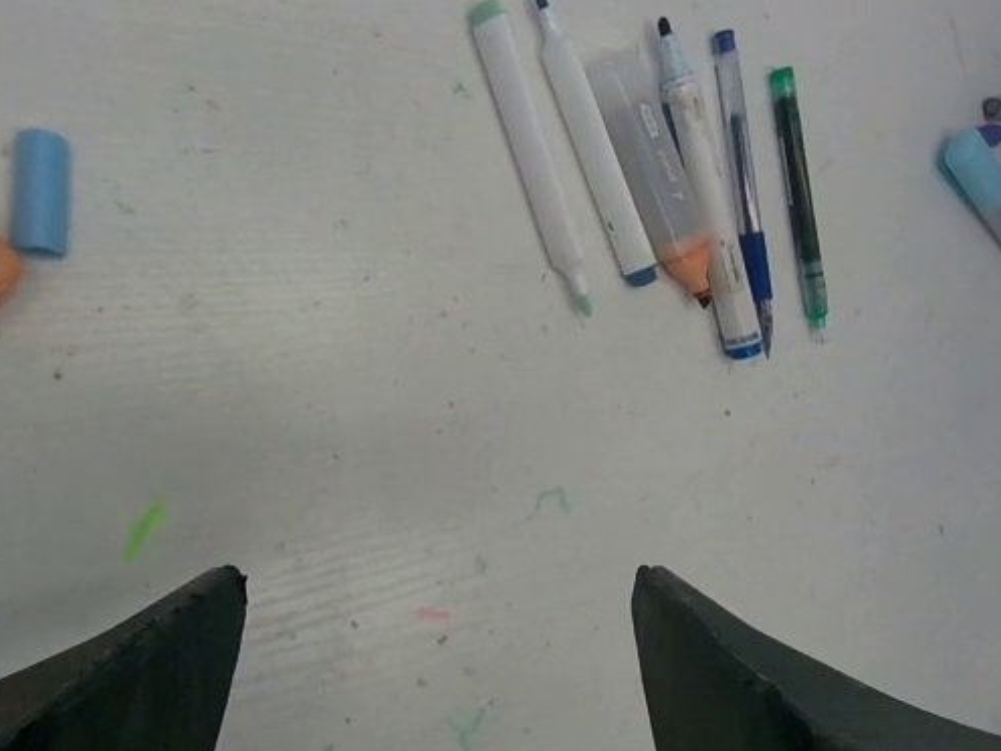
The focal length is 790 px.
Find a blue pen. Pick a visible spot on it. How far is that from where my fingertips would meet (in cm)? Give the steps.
Where the fingertips would meet: pixel (441, 573), depth ≈ 14.8 cm
Blue pen: pixel (725, 41), depth ≈ 32.4 cm
Ahead = object depth − fingertip depth = 32.4 − 14.8 = 17.6 cm
Right of the fingertips ≈ 10.8 cm
Down from the fingertips ≈ -19.1 cm
Straight-line distance = √(ahead² + right² + down²) = √(17.6² + 10.8² + (-19.1)²) = 28.1 cm
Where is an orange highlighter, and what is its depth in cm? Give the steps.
Location: (622, 81)
Edge pixels: (613, 54), (705, 306)
Size in pixels = √((705 − 613)² + (306 − 54)²) = 268 px
Physical size ≈ 10.2 cm
Depth = focal length × physical size ÷ size in pixels = 790 × 10.2 ÷ 268 = 30.1 cm
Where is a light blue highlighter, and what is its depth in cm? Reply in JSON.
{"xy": [971, 168], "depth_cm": 40.8}
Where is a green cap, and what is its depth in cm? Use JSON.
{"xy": [487, 11], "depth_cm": 26.6}
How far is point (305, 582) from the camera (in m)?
0.244
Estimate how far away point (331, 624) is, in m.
0.248
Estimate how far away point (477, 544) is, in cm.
27.5
